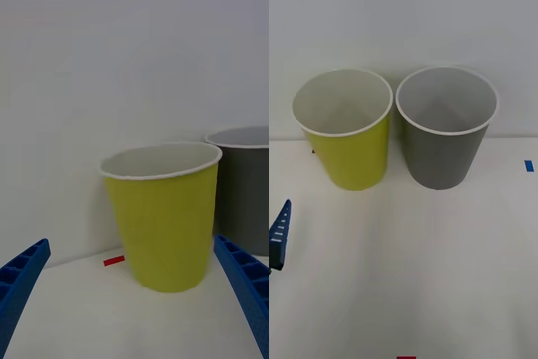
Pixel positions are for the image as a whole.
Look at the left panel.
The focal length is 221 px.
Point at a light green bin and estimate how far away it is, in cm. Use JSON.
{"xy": [163, 222], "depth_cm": 32.3}
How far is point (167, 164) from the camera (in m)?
0.47
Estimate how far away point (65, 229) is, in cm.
48.6
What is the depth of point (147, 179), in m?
0.29
